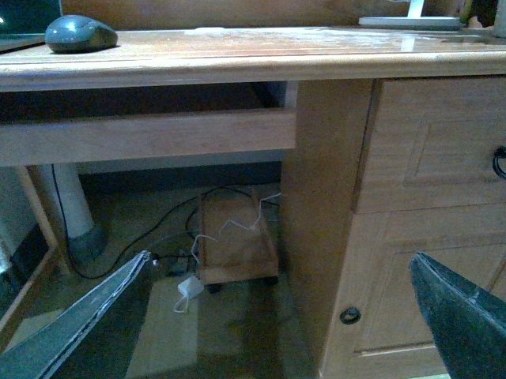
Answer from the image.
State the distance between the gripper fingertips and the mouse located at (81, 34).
0.412m
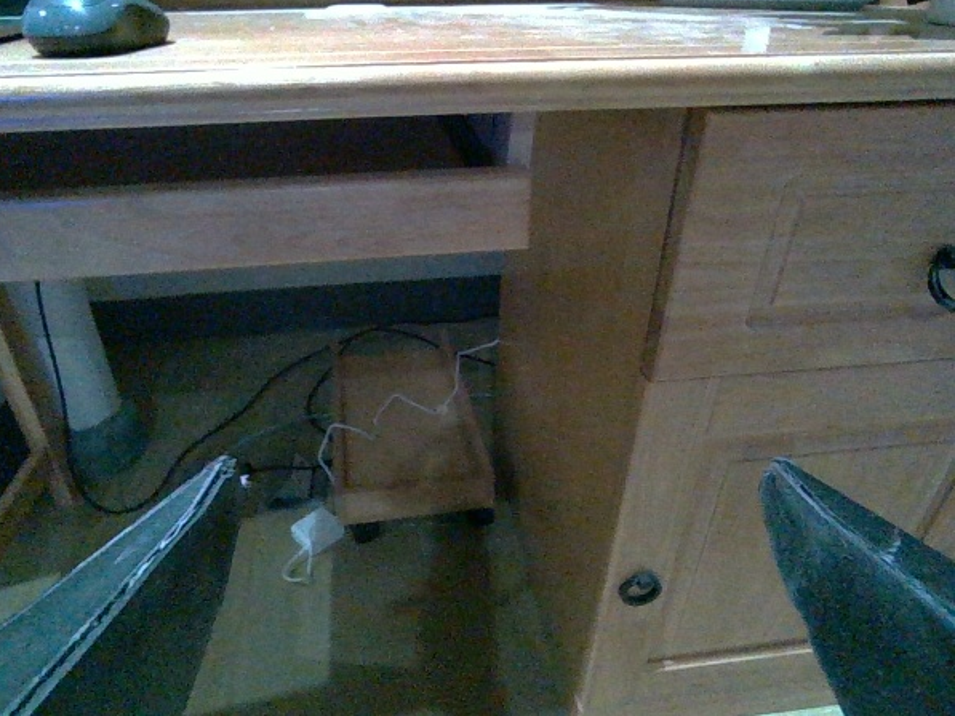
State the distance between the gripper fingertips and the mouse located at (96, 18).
0.409m
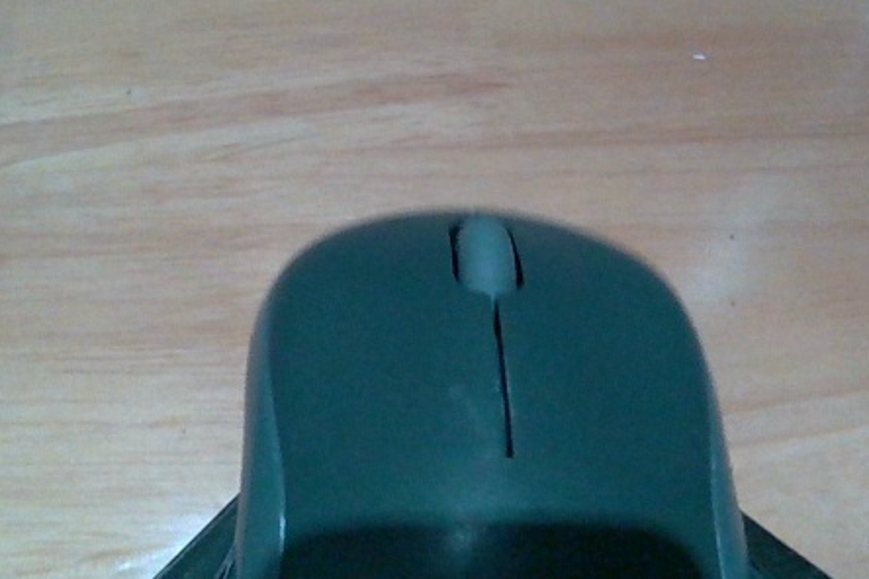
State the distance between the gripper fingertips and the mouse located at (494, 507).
0.026m
